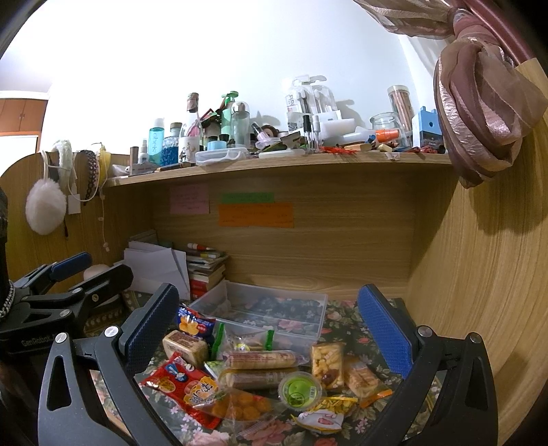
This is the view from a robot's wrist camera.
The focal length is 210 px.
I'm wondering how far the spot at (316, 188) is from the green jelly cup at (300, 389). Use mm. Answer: Somewhere around 416 mm.
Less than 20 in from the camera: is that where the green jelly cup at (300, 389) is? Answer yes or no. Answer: yes
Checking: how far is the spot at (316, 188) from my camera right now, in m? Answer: It's roughly 0.490 m from the lens.
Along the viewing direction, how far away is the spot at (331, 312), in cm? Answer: 47.6 cm, roughly.
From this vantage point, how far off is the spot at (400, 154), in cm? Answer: Estimated at 24.3 cm.
